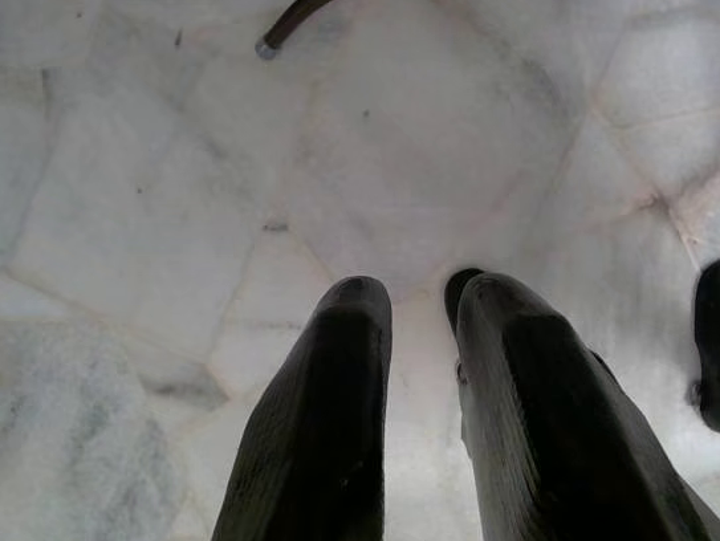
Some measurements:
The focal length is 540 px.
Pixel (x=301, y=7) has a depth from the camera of 60.7 centimeters.
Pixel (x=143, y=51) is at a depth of 75.5 centimeters.
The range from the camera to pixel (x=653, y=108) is 61.5 centimeters.
